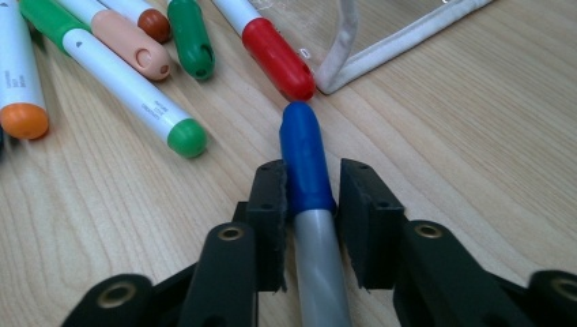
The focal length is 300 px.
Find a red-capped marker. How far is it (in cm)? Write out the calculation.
Position in the image: (275, 57)
Edges: (252, 57), (279, 36)
Size in the image = sqrt((279 - 252)**2 + (57 - 36)**2) = 34 px
Real size ~ 1.6 cm
Distance from the camera = focal length * real size / size in the image = 300 * 1.6 / 34 = 14.1 cm
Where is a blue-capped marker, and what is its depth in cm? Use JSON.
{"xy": [304, 164], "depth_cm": 9.4}
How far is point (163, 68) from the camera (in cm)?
13.6
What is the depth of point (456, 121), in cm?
13.0
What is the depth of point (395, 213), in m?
0.069
